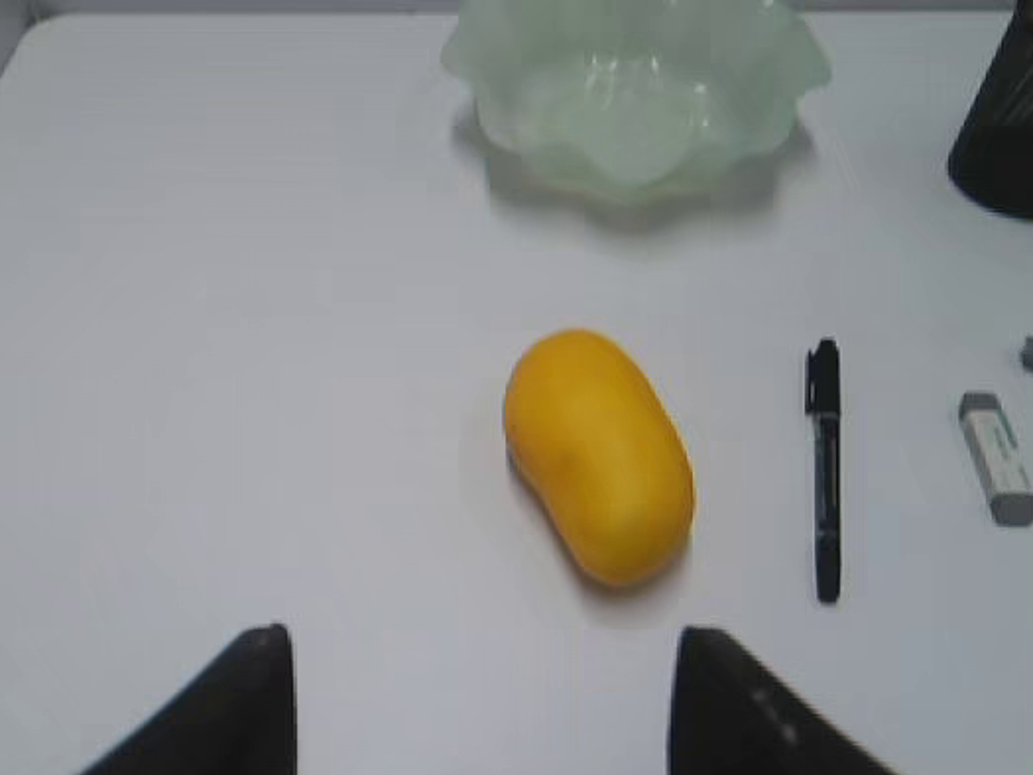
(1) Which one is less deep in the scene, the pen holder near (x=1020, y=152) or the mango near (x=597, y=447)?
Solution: the mango
